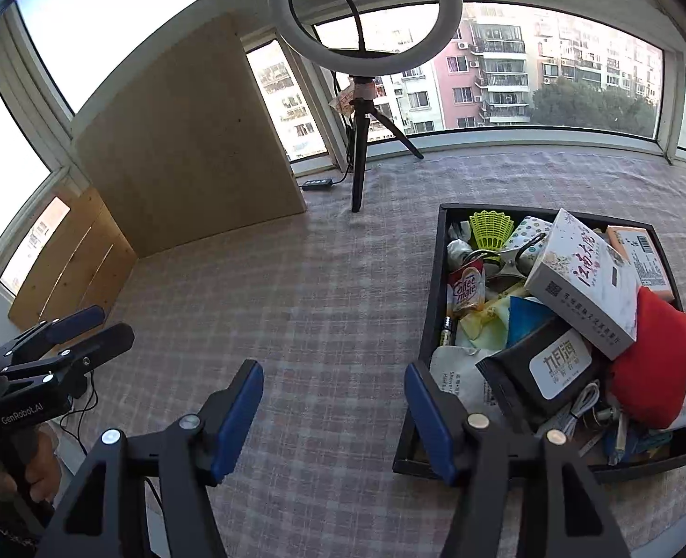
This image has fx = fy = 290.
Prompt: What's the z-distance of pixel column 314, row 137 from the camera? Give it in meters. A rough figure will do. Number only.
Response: 0.55

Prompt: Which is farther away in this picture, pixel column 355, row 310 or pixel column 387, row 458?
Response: pixel column 355, row 310

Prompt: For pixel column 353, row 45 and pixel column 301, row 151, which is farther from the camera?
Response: pixel column 301, row 151

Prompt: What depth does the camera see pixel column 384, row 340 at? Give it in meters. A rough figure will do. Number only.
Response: 0.33

